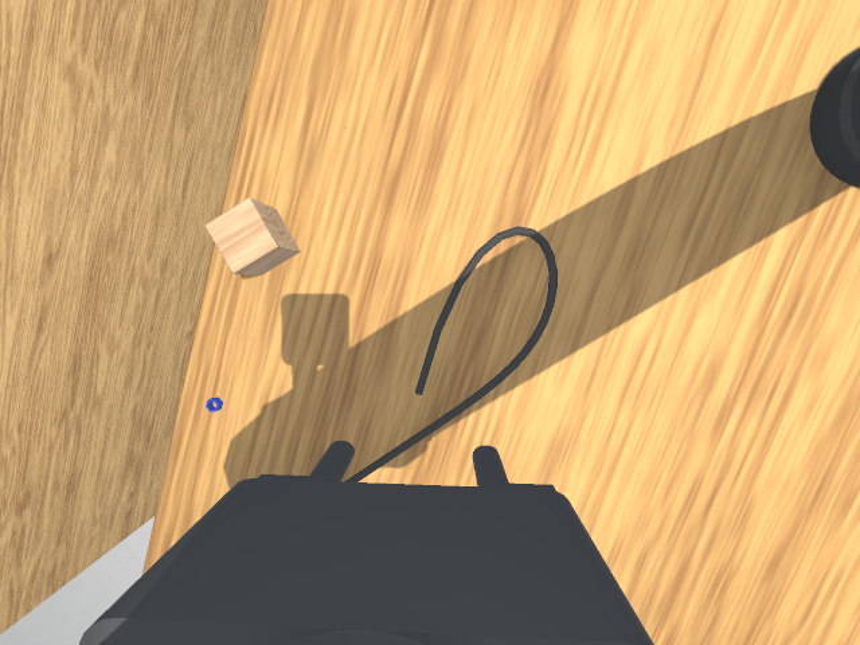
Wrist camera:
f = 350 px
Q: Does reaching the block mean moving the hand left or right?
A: Left.
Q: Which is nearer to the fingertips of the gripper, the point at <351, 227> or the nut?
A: The point at <351, 227>.
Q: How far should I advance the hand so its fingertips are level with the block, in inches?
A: 3.0 in.
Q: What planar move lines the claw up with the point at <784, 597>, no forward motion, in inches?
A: Right 10.4 in / down 6.1 in.
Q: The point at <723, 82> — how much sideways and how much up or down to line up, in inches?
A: Right 7.5 in / up 7.9 in.
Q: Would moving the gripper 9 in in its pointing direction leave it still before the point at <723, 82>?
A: No.
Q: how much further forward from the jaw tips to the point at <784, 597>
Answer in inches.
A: 3.7 in.
